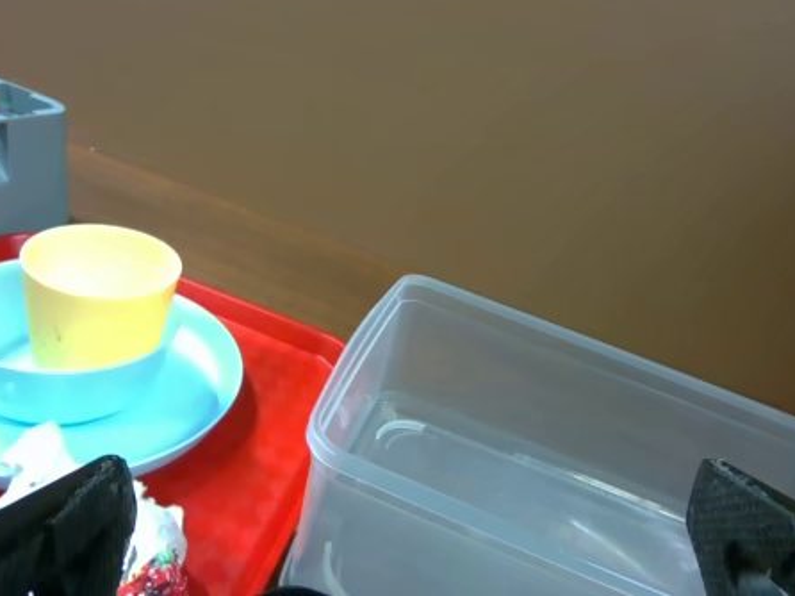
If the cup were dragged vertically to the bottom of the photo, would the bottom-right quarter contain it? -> No
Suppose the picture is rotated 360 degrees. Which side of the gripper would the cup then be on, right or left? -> Left
